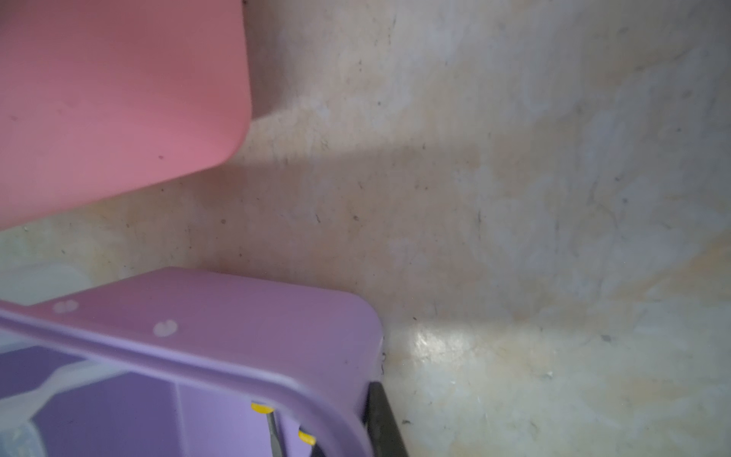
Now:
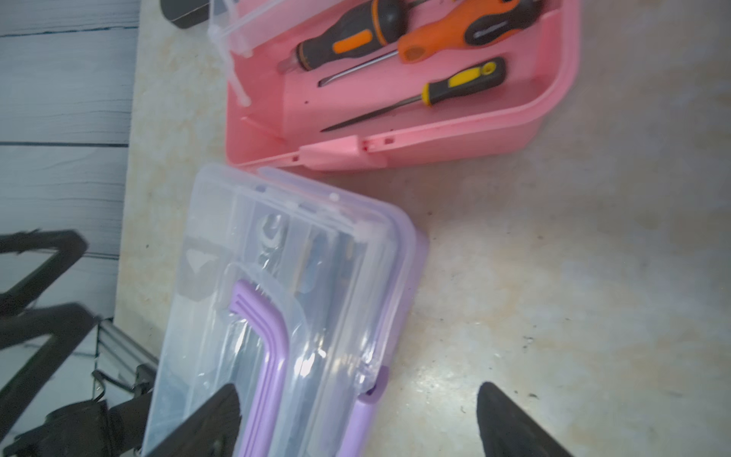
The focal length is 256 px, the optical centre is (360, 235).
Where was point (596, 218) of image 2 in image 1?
[410, 181]
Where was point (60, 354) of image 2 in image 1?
moved
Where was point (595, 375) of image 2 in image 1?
[464, 385]
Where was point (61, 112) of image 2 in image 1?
out of view
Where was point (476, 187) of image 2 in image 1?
[265, 180]
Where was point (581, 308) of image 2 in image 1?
[427, 308]
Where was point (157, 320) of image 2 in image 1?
out of view
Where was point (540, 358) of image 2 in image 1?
[403, 383]
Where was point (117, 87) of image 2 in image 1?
out of view
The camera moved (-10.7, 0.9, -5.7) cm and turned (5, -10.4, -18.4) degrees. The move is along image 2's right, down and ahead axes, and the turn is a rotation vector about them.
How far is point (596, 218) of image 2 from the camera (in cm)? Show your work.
In image 1: (410, 181)
Lens distortion: small
With the camera's turn undone = (410, 181) rotated by (-5, 10.4, 18.4) degrees = (471, 228)
Parallax in x = 471 - 596 = -125 px
Pixels from centre = 471 - 360 = 111 px
Depth = (focal length * move right - pixels from centre * move ahead) / parallax = (256 * (-10.7) - 111 * (-5.7)) / (-125) = (-2739.2 - (-632.7)) / (-125) = -2106.5 / (-125) = 16.9 cm
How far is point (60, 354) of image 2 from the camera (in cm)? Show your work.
In image 1: it moved, so can't triangulate
Depth by eye ≈ 12.1 cm
